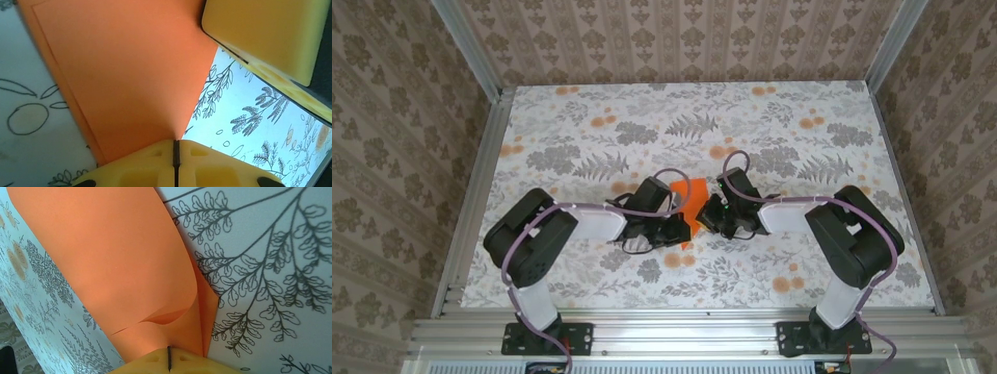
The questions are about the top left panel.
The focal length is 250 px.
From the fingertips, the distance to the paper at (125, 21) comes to 5.4 cm.
